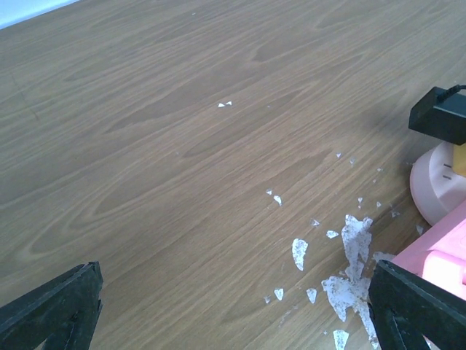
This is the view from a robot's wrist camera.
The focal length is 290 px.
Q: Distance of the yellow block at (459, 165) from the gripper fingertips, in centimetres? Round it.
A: Around 25 cm, I'd say.
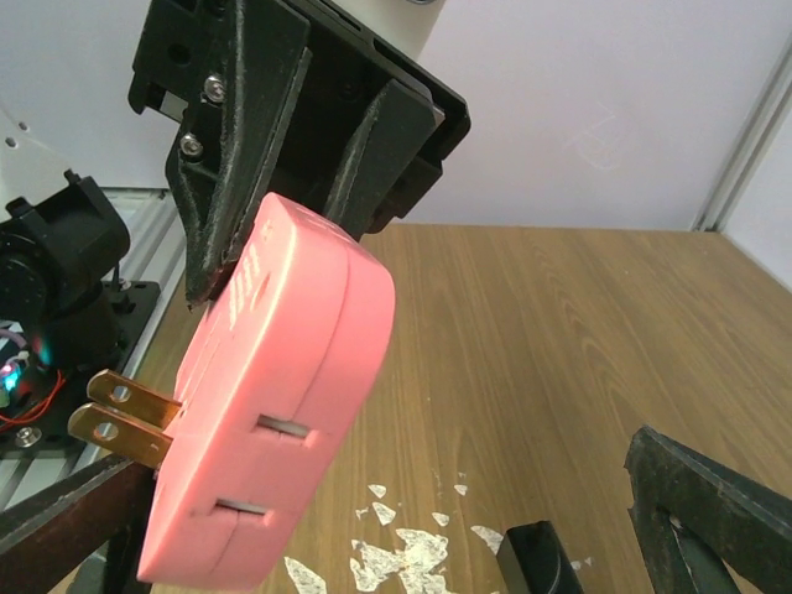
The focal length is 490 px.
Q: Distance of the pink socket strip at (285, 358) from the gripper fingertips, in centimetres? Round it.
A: Around 5 cm, I'd say.
